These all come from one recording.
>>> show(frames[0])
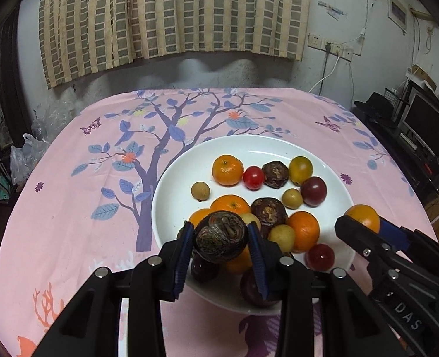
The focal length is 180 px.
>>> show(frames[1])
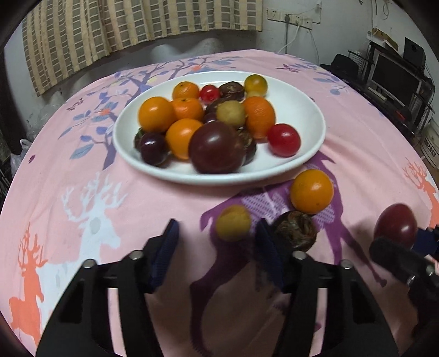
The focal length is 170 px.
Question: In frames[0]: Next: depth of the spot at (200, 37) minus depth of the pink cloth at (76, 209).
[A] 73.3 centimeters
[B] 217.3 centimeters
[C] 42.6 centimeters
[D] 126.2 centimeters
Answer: [C] 42.6 centimeters

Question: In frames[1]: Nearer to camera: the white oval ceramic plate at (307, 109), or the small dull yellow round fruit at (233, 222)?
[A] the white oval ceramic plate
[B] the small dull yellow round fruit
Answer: [B] the small dull yellow round fruit

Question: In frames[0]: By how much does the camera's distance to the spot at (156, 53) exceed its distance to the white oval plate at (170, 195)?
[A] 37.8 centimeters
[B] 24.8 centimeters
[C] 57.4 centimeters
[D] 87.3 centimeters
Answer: [A] 37.8 centimeters

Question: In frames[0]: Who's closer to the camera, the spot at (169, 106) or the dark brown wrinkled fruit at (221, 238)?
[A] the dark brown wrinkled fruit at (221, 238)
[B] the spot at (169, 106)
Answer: [A] the dark brown wrinkled fruit at (221, 238)

